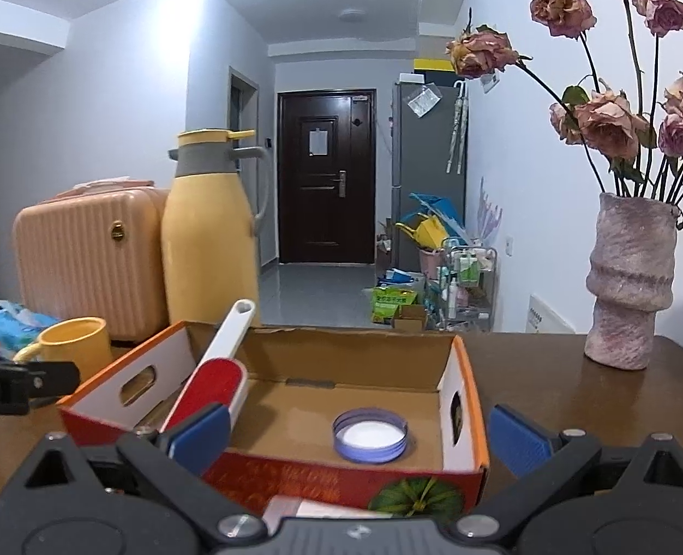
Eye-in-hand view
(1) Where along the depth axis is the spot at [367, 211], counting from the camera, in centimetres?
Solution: It's about 473.8 cm away.
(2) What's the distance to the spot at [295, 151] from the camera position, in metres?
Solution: It's roughly 4.723 m from the lens.
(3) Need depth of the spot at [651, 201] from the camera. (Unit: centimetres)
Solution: About 40.0 cm.
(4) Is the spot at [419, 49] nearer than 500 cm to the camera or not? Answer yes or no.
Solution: Yes.
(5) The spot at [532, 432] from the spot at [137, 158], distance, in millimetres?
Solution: Somewhere around 3164 mm.
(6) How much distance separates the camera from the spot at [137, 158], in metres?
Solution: The spot at [137, 158] sits about 2.676 m away.
